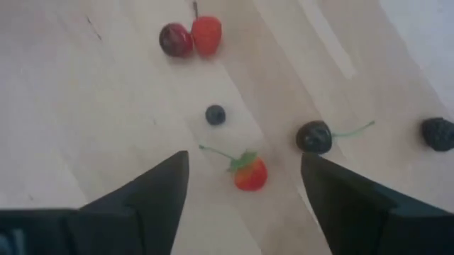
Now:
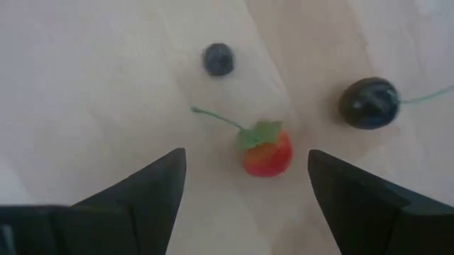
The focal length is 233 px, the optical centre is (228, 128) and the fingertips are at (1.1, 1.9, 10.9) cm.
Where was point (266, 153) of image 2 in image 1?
[247, 173]
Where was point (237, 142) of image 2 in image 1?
[230, 168]
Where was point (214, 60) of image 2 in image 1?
[212, 115]
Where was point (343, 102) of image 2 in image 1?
[298, 137]
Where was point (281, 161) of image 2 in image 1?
[260, 179]
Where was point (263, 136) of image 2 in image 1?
[245, 162]
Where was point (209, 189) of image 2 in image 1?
[210, 202]
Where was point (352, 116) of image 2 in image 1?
[305, 146]
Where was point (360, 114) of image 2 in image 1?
[311, 144]
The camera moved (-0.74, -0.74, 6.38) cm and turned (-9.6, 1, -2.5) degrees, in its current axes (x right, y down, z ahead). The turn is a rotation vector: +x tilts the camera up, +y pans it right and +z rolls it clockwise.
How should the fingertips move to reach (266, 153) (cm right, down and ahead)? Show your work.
Match in image 1: (247, 173)
Lens distortion: small
Corrected for the turn = (247, 173) rotated by (9.6, -1, 2.5) degrees = (241, 134)
Shift in x = 241 - 266 = -25 px
Pixels from centre = 241 - 228 = 13 px
Depth = (focal length * move right - pixels from centre * move ahead) / shift = (233 * (-0.74) - 13 * 6.38) / (-25) = (-172.42 - 82.94) / (-25) = -255.36 / (-25) = 10.2 cm
Right of the camera = (x - centre x) * depth / focal length = (266 - 228) * 10.2 / 233 = 1.7 cm
Down from the camera = (y - centre y) * depth / focal length = (153 - 128) * 10.2 / 233 = 1.1 cm
Offset = (right, down, depth) - fingertips = (1.7, 1.1, 10.2) - (1.1, 1.9, 10.9) = (0.6, -0.8, -0.7) cm
Between the fingers? yes
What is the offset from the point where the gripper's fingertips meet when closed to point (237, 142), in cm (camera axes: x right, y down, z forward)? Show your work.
Match in image 1: (230, 168)
Lens distortion: small
Corrected for the turn = (230, 168) rotated by (9.6, -1, 2.5) degrees = (225, 129)
Shift in y = 129 - 142 = -13 px
Pixels from centre = 129 - 128 = 1 px
Depth = (focal length * move down - pixels from centre * move ahead) / shift = (233 * (-0.74) - 1 * 6.38) / (-13) = (-172.42 - 6.38) / (-13) = -178.8 / (-13) = 13.8 cm
Right of the camera = (x - centre x) * depth / focal length = (237 - 228) * 13.8 / 233 = 0.5 cm
Down from the camera = (y - centre y) * depth / focal length = (142 - 128) * 13.8 / 233 = 0.8 cm
Offset = (right, down, depth) - fingertips = (0.5, 0.8, 13.8) - (1.1, 1.9, 10.9) = (-0.6, -1.1, 2.9) cm
Between the fingers? no
